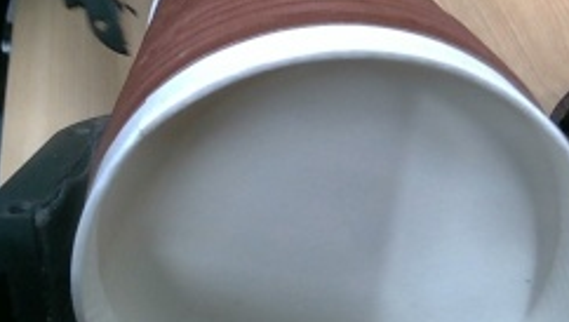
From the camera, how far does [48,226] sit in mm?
65

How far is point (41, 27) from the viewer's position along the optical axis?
0.314m

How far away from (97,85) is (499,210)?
0.256 meters

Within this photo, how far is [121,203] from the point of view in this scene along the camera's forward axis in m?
0.063

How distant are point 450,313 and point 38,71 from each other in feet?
0.943

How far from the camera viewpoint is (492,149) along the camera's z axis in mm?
63

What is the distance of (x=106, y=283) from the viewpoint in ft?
0.225

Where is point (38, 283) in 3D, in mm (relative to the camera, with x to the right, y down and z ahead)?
(-32, 16, 66)

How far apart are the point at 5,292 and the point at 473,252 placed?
0.062 metres

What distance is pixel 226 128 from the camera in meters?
0.060

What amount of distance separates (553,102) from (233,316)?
0.213m

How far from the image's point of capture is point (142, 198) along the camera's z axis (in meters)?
0.064

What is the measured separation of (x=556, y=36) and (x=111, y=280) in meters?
0.254

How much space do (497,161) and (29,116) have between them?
0.896ft

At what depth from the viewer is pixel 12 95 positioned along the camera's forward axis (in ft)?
0.944

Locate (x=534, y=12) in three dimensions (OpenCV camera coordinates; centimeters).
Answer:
(12.8, -7.6, 26.2)

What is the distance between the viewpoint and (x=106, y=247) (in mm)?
66

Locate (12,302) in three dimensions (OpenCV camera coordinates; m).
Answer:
(-0.036, 0.019, 0.067)
